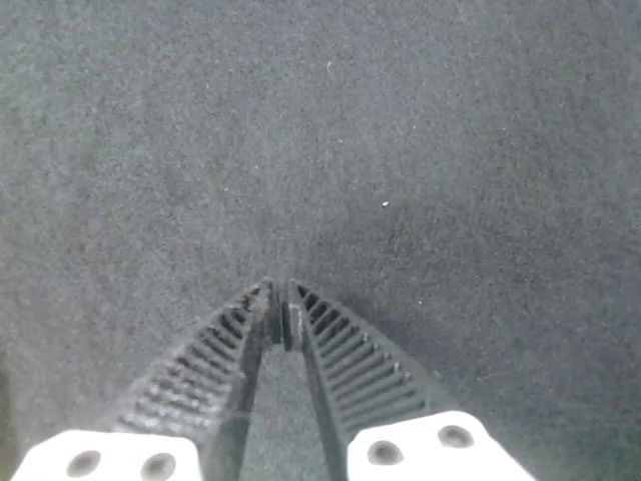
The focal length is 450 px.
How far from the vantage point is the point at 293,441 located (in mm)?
139

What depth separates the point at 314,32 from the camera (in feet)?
0.457

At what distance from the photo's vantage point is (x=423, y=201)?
13.7 cm

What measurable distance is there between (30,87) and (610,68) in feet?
0.581

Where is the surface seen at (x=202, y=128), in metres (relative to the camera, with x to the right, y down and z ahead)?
(-0.035, -0.032, 0.141)

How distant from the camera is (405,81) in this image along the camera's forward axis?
0.138 metres

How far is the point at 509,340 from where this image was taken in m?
0.135

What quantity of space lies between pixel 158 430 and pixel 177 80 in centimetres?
10.4

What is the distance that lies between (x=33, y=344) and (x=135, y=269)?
4.0 centimetres

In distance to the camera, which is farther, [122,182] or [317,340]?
[122,182]

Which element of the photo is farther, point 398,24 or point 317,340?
point 398,24

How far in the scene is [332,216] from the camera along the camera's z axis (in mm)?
138

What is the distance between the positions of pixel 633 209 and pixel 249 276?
11.5cm

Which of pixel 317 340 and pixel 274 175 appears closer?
pixel 317 340

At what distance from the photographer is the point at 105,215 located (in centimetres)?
14.2

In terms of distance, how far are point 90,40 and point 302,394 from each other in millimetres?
128

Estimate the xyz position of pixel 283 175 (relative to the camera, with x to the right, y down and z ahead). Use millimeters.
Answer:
(-9, -18, 139)

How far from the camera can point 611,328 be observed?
13.4 centimetres

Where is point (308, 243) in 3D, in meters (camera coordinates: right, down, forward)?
(-0.002, 0.003, 0.139)

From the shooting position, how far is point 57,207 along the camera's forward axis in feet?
0.469
